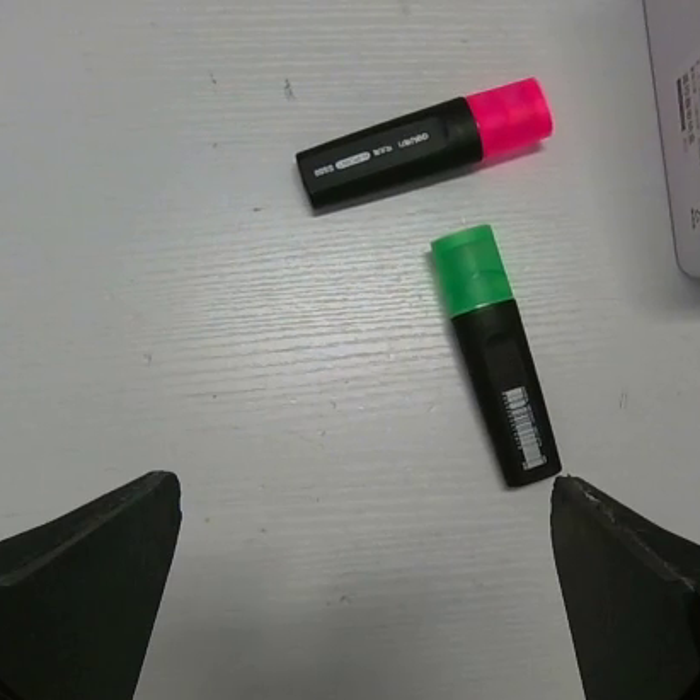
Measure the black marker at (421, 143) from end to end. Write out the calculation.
True size ≈ 10.4 cm
Edge pixels: (301, 179), (547, 107)
Size in pixels = √((547 - 301)² + (179 - 107)²) = 256 px
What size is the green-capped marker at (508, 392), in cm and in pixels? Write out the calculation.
True size ≈ 10.3 cm
Edge pixels: (458, 234), (536, 481)
Size in pixels = √((536 - 458)² + (481 - 234)²) = 259 px
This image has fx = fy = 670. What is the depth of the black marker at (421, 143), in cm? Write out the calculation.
Depth = focal length × true size / size in pixels = 670 × 10.4 / 256 = 27.2 cm
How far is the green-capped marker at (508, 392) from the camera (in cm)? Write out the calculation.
Depth = focal length × true size / size in pixels = 670 × 10.3 / 259 = 26.6 cm
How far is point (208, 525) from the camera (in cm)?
26.5
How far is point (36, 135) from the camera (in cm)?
26.7
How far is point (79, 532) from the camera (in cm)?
10.5
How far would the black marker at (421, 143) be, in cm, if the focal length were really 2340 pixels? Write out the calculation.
Depth = focal length × true size / size in pixels = 2340 × 10.4 / 256 = 95.1 cm
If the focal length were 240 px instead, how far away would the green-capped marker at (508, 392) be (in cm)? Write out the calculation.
Depth = focal length × true size / size in pixels = 240 × 10.3 / 259 = 9.5 cm
